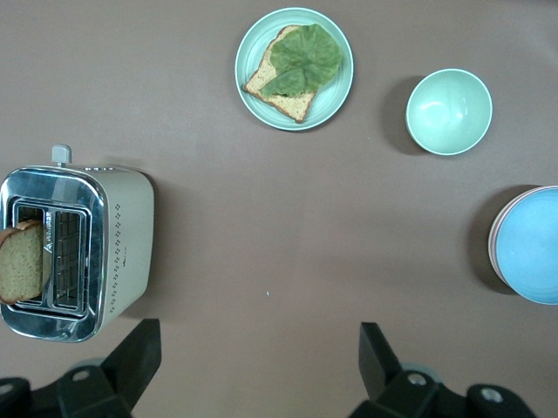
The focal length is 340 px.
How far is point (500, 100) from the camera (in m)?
0.577
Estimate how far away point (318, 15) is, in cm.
55.8
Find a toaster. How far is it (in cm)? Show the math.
Location: (96, 211)
Opposite edges: (77, 165), (77, 341)
Apparent span = 341 - 165 = 176 px
Real span: about 25.3 cm
Depth = focal length * real span / apparent span = 340 * 25.3 / 176 = 48.9 cm
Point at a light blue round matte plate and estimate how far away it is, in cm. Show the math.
Location: (332, 95)
Opposite edges: (235, 69), (353, 69)
Apparent span = 353 - 235 = 118 px
Real span: about 19.9 cm
Depth = focal length * real span / apparent span = 340 * 19.9 / 118 = 57.3 cm
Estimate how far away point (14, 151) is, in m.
0.625
